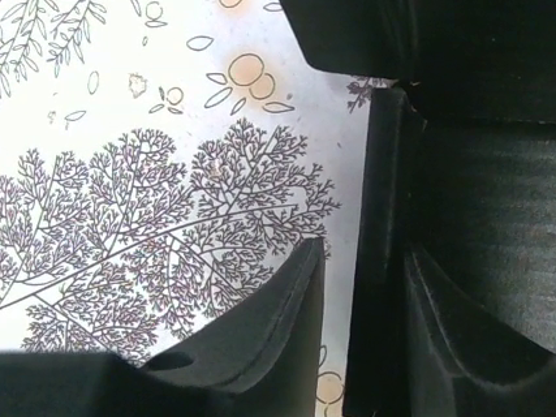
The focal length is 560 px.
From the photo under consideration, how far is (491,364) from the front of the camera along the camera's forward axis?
0.070 metres

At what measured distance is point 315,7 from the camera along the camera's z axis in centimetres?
10.0

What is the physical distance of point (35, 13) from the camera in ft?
0.648

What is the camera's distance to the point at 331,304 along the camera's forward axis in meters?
0.161

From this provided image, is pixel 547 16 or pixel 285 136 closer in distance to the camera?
pixel 547 16

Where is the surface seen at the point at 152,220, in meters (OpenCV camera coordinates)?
(-0.037, 0.004, 0.181)

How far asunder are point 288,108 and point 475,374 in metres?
0.114

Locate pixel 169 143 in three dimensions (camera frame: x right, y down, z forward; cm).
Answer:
(-3.2, -2.0, 17.9)

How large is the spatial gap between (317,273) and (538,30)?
6.8 cm

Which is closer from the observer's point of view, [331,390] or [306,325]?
[306,325]

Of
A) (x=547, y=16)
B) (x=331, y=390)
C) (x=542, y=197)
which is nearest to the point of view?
(x=547, y=16)

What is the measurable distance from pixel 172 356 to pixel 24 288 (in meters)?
0.135

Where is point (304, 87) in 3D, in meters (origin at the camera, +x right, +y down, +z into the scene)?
(0.008, -0.035, 0.164)

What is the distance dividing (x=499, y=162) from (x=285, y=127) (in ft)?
0.205

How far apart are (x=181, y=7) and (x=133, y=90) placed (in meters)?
0.030

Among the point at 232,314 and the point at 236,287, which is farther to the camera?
the point at 236,287

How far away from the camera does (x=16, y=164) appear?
0.200m

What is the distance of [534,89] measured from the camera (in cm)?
11.7

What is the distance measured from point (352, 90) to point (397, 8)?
6.2cm

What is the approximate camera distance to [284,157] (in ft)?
0.545

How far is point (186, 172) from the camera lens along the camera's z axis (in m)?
0.177

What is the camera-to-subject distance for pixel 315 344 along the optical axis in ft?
0.402

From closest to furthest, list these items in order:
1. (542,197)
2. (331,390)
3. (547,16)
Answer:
(547,16) → (542,197) → (331,390)
